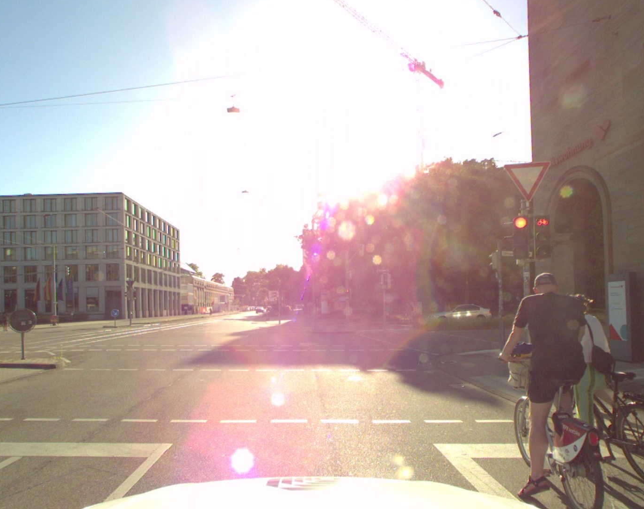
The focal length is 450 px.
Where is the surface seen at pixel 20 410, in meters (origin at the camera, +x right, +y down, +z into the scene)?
(-4.65, 2.36, 6.49)

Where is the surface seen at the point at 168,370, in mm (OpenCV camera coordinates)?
(-3867, 2849, 10858)

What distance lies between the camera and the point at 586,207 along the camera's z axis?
14410 mm

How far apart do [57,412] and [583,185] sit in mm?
14029

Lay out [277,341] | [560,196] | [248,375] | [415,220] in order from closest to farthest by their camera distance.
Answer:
[248,375] → [560,196] → [277,341] → [415,220]

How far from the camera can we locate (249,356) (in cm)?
1412

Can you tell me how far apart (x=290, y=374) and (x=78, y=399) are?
4.56 m

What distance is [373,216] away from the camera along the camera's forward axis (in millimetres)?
46025

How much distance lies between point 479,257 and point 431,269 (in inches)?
186

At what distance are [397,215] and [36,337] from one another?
103 feet

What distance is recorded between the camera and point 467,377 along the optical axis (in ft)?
32.4

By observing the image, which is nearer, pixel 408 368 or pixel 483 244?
pixel 408 368

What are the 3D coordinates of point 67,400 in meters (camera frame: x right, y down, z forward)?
(-4.36, 2.44, 7.26)

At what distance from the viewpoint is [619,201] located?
1117cm

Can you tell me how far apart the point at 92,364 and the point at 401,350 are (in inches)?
387

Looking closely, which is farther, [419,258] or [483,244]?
[483,244]

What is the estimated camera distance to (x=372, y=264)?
44.0 metres

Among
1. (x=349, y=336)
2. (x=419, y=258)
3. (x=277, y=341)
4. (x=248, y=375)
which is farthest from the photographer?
(x=419, y=258)

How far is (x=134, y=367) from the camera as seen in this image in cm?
1128

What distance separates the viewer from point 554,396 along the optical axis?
3.91m

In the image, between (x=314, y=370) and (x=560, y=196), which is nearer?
(x=314, y=370)

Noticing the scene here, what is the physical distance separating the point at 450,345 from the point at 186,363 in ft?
33.0

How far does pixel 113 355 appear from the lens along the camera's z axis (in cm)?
1416
